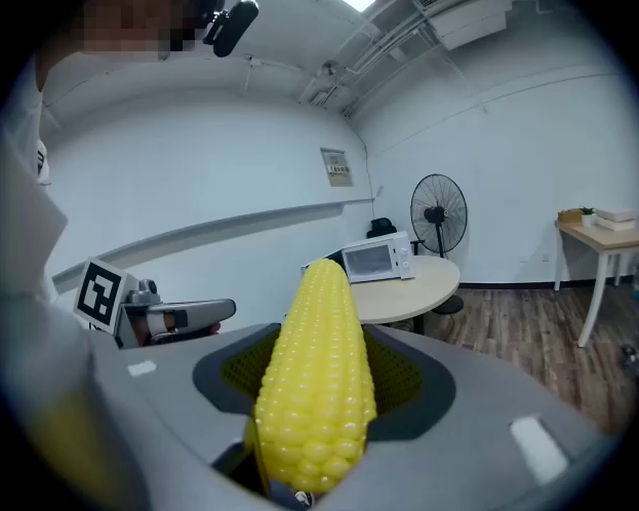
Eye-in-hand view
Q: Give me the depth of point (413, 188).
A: 1.77 metres
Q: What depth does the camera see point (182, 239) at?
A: 1.09 metres
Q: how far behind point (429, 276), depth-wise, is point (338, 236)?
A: 1.24 metres
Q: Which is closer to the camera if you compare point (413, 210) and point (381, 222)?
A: point (413, 210)
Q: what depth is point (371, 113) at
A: 1.76 metres
